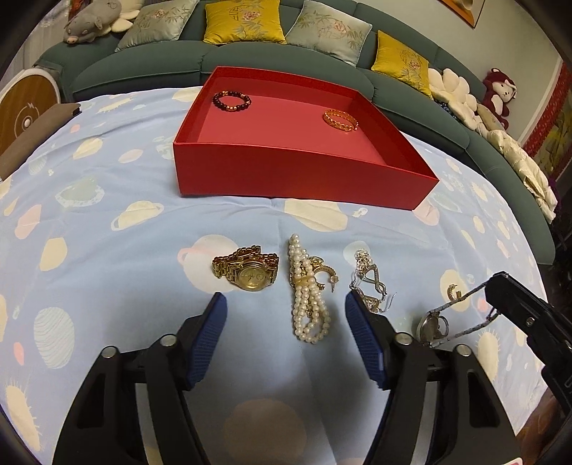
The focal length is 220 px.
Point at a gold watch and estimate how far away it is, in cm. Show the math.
Position in the image: (250, 273)
Opposite edges: (225, 255), (275, 278)
Span in pixels = sqrt((275 - 225)^2 + (278 - 255)^2) = 55 px
Actual span: about 3.4 cm
Depth = focal length * actual span / span in pixels = 220 * 3.4 / 55 = 13.6 cm
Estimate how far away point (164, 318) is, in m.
0.110
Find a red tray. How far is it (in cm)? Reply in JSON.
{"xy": [286, 175], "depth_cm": 16.0}
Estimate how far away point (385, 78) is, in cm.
80.3
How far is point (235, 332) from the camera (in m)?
0.117
